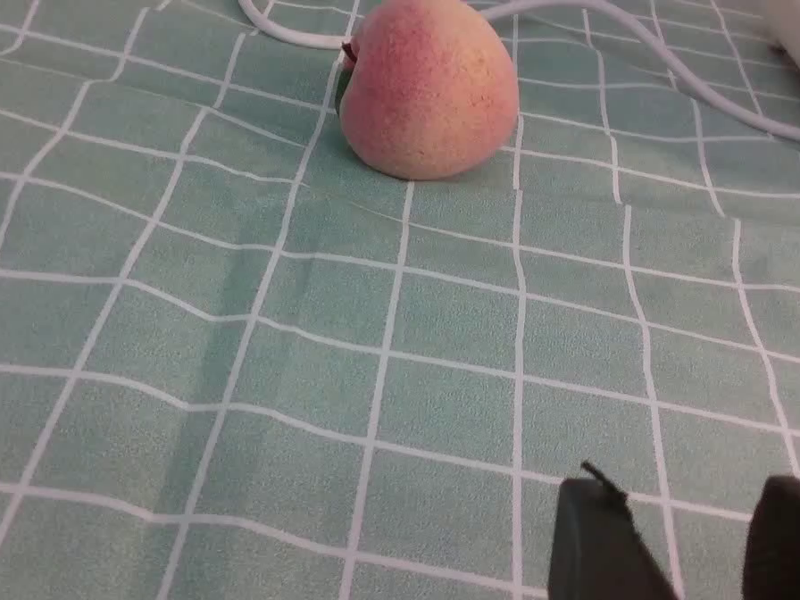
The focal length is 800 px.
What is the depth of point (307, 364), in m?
0.259
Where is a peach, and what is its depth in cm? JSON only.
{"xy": [428, 83], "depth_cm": 30.9}
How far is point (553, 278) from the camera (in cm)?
31.3
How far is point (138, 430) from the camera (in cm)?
23.1
